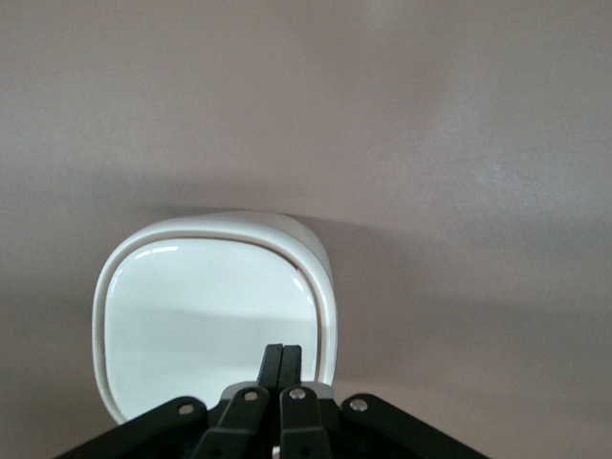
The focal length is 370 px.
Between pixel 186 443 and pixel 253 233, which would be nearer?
pixel 186 443

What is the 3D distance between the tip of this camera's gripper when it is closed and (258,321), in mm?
39

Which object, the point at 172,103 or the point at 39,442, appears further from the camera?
the point at 39,442

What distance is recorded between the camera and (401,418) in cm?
9.6

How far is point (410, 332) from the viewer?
325 mm

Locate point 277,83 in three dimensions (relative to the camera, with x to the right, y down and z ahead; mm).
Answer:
(-27, -122, 307)

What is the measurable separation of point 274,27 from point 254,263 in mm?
218

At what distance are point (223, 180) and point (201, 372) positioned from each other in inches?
6.78

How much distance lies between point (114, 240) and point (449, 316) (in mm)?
307

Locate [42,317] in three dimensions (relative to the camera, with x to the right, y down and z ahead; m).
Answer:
(-0.254, 0.083, 0.345)

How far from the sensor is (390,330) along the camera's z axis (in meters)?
0.326

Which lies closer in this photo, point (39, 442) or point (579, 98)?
point (579, 98)

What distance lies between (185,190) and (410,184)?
194mm

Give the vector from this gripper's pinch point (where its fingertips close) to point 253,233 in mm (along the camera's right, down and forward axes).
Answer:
(-19, -51, 33)

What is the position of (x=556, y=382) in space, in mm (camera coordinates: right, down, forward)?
(217, 134, 322)

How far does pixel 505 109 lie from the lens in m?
0.298

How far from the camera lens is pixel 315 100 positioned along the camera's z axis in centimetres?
30.6

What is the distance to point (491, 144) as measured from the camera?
0.992 feet

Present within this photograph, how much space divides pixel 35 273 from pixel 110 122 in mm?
159

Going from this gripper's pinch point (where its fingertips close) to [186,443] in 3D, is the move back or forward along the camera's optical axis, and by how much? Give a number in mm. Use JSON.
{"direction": "back", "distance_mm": 75}

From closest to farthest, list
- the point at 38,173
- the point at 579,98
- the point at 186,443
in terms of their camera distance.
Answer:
1. the point at 186,443
2. the point at 579,98
3. the point at 38,173

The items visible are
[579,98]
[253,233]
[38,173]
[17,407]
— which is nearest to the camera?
[253,233]

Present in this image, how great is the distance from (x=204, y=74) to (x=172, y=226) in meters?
0.176

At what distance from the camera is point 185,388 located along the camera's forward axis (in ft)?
0.650

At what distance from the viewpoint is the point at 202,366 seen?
196 millimetres

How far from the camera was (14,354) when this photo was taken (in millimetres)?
352

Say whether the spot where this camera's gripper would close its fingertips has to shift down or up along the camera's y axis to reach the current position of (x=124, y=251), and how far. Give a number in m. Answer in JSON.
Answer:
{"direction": "up", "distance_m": 0.042}
